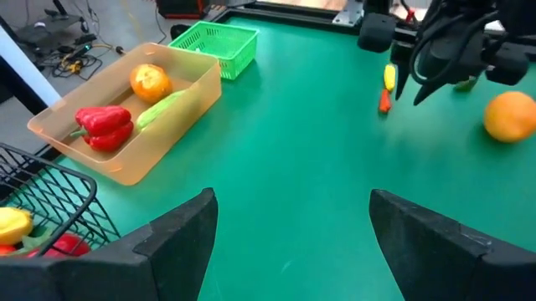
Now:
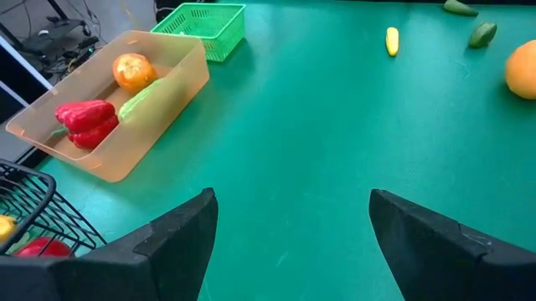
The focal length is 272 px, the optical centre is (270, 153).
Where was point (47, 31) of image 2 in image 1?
[43, 24]
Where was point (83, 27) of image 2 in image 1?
[81, 23]
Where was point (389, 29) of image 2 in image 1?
[387, 67]
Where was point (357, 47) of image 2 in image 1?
[357, 79]
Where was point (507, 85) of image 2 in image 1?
[485, 129]
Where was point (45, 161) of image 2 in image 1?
[58, 160]
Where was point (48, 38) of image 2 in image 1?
[45, 31]
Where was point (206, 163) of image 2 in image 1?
[217, 174]
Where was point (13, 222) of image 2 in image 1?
[30, 217]
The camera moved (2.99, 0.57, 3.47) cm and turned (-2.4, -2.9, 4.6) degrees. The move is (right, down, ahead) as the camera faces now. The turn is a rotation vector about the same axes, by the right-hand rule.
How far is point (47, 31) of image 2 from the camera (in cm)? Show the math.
Same point in image 1: (43, 24)
Lens distortion: small
With the camera's turn undone = (43, 24) rotated by (2.4, 2.9, -4.6) degrees = (52, 33)
Shift in x = 52 - 47 = 5 px, too small to triangulate
Estimated depth ~ 267.4 cm
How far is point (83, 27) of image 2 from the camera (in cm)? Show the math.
Same point in image 1: (81, 23)
Lens distortion: small
With the camera's turn undone = (81, 23) rotated by (2.4, 2.9, -4.6) degrees = (87, 28)
Shift in x = 87 - 83 = 4 px, too small to triangulate
Estimated depth ~ 276.6 cm
